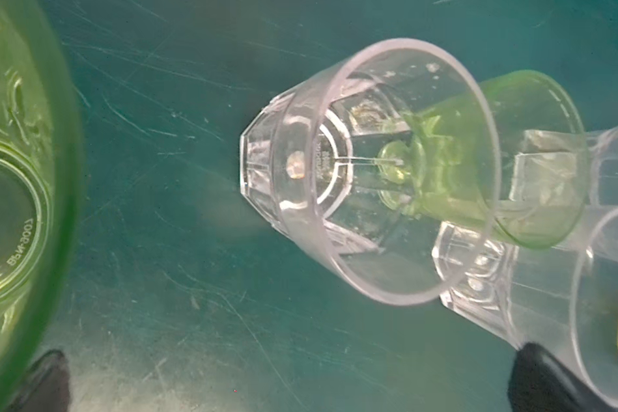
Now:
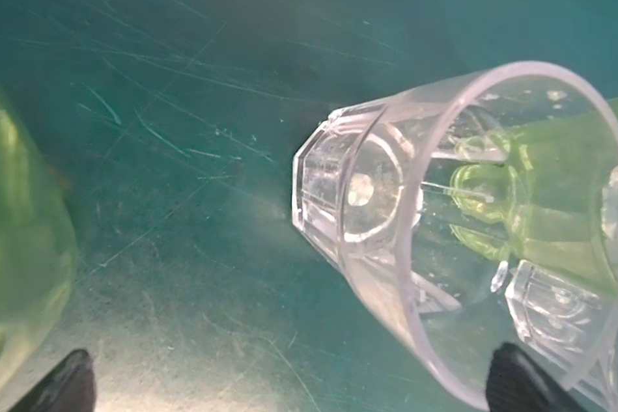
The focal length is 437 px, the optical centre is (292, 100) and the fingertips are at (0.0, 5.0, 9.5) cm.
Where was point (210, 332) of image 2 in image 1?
[169, 288]
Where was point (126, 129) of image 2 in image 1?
[95, 111]
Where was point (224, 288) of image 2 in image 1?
[182, 249]
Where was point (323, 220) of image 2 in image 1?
[261, 183]
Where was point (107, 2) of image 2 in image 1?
[77, 5]
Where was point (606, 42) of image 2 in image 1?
[508, 44]
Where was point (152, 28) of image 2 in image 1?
[117, 27]
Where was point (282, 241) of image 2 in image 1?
[232, 209]
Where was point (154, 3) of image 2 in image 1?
[118, 6]
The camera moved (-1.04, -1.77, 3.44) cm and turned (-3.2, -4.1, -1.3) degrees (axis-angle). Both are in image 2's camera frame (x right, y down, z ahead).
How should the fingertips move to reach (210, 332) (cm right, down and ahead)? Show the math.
In image 1: (169, 288)
Lens distortion: small
Without the rotation = (169, 288) rotated by (3.2, 4.1, 1.3) degrees = (201, 254)
Parallax in y = 254 − 332 = -78 px
Pixels from centre = 254 − 100 = 154 px
Depth = (focal length × move down − pixels from centre × move ahead) ÷ parallax = (437 × (-1.77) − 154 × 3.44) ÷ (-78) = (-773.49 − 529.76) ÷ (-78) = -1303.25 ÷ (-78) = 16.7 cm
Right of the camera ≈ -3.1 cm
Down from the camera ≈ 8.3 cm
From the fingertips = (right, down, depth) − fingertips = (-3.1, 8.3, 16.7) − (0.0, 5.0, 9.5) = (-3.1, 3.3, 7.2) cm
Is that point where the fingertips would close? no
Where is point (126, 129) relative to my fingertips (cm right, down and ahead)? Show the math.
In image 1: (95, 111)
Lens distortion: small
Without the rotation = (95, 111) rotated by (3.2, 4.1, 1.3) degrees = (132, 83)
Parallax in y = 83 − 129 = -46 px
Pixels from centre = 83 − 100 = -17 px
Depth = (focal length × move down − pixels from centre × move ahead) ÷ parallax = (437 × (-1.77) − (-17) × 3.44) ÷ (-46) = (-773.49 − (-58.48)) ÷ (-46) = -715.01 ÷ (-46) = 15.5 cm
Right of the camera = (x − centre x) × depth ÷ focal length = (126 − 292) × 15.5 ÷ 437 = -5.9 cm
Down from the camera = (y − centre y) × depth ÷ focal length = (129 − 100) × 15.5 ÷ 437 = 1.0 cm
From the fingertips = (right, down, depth) − fingertips = (-5.9, 1.0, 15.5) − (0.0, 5.0, 9.5) = (-5.9, -4.0, 6.0) cm
Is that point where the fingertips would close? no
